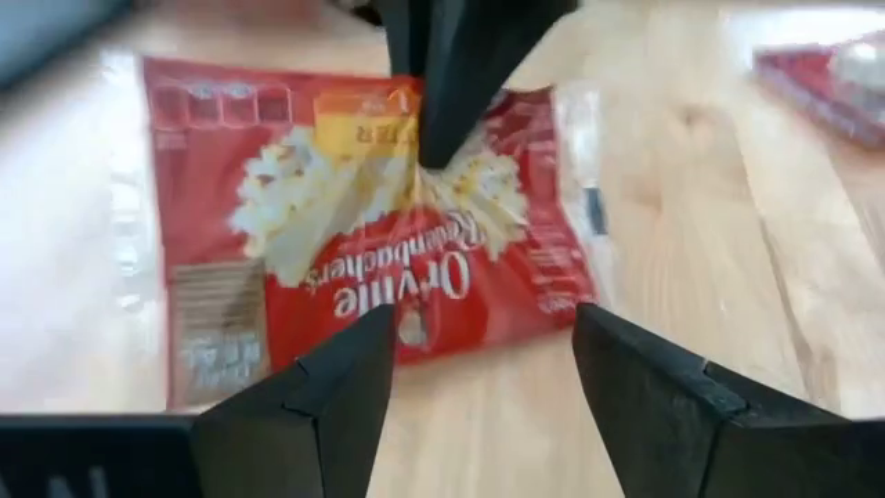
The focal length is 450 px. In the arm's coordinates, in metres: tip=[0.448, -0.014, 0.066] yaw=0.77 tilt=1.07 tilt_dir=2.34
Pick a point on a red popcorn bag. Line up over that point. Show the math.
Red popcorn bag: at (827, 76)
Going straight down, the gripper lands at: (474, 437)
Gap right in the image ≈ 0.227 m
Gap up in the image ≈ 0.207 m
Image right, in the arm's axes = (cos(yaw), sin(yaw)) = (cos(0.77), sin(0.77)) = (0.718, 0.696)
Image up, in the arm's axes = (-sin(yaw), cos(yaw)) = (-0.696, 0.718)
Move = gap right * image right + gap up * image up = 0.227 * (0.718, 0.696) + 0.207 * (-0.696, 0.718) = (0.019, 0.307) m
New position = tip + move = (0.448, -0.014) + (0.019, 0.307) = (0.467, 0.293) m
Distance to move = sqrt(0.019^2 + 0.307^2) = 0.308 m
Lined up before moving (within 0.02 m)? 0.308 >= 0.02, so no
